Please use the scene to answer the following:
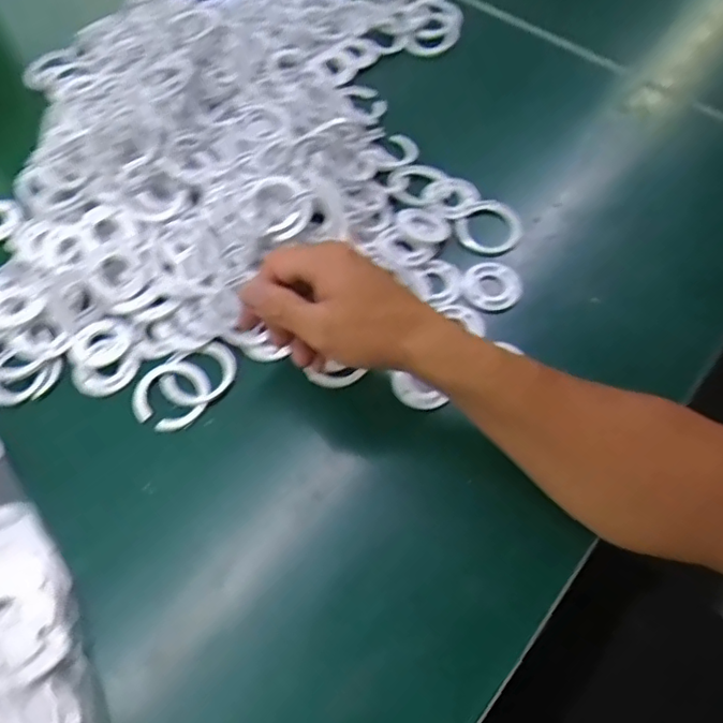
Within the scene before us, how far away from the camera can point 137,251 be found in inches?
18.87

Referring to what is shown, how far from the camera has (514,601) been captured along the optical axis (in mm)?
402

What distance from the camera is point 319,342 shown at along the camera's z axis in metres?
0.369

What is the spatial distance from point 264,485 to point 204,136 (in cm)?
30.6

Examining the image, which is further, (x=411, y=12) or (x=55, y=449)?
(x=411, y=12)

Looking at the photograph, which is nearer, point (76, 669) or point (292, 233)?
point (76, 669)

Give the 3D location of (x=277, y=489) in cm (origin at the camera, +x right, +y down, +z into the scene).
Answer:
(-5.8, 8.8, 42.7)

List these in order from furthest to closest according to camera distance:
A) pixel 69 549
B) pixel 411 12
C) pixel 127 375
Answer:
pixel 411 12 → pixel 127 375 → pixel 69 549

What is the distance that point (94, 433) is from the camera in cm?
43.9

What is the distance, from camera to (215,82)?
1.784 ft

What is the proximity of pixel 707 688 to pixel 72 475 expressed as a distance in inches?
21.77

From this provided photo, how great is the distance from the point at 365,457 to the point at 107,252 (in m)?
0.249

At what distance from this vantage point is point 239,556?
41.2cm

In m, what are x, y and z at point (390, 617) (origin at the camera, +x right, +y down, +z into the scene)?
(0.019, 0.167, 0.404)

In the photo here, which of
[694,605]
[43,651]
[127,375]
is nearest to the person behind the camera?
[43,651]

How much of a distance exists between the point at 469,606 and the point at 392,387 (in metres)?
0.156

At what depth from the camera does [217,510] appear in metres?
0.423

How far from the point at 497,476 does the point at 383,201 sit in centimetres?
24.6

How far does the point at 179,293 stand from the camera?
0.468m

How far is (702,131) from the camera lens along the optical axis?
611 millimetres

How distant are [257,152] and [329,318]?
0.711ft

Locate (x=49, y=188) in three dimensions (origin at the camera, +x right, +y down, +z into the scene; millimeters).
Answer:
(-251, -140, 500)

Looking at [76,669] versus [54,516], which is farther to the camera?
[54,516]
